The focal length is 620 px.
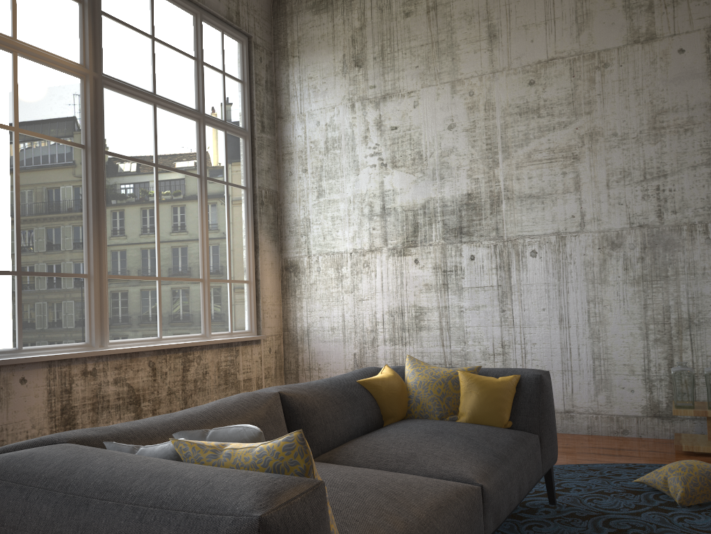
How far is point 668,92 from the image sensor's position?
5478 mm

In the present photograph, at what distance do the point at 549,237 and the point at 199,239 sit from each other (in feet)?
11.1

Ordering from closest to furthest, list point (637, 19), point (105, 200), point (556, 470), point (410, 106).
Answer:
point (556, 470), point (105, 200), point (637, 19), point (410, 106)

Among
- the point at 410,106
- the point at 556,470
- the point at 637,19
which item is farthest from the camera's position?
the point at 410,106

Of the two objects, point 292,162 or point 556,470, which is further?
point 292,162

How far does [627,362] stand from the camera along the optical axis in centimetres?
551

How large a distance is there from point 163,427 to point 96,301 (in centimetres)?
302

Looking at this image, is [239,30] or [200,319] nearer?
[200,319]

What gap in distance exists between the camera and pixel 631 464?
14.9 ft

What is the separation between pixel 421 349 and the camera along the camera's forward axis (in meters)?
6.41

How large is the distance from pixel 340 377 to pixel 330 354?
336 centimetres

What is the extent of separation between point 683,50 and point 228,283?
4773 mm

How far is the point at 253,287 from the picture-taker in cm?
683

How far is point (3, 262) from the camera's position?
14.2 feet

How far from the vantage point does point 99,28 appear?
5201 millimetres

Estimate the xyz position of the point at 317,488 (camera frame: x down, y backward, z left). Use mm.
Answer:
(519, -1440, 89)

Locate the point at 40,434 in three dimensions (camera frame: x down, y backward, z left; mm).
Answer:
(1200, -4410, 2259)

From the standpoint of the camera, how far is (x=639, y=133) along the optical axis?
5.57m

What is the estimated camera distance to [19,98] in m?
4.55

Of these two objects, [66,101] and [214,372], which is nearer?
[66,101]

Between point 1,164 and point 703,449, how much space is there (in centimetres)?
557

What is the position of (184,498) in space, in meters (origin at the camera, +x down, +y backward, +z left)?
(0.53, -1.40, 0.39)

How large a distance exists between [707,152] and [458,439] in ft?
12.7
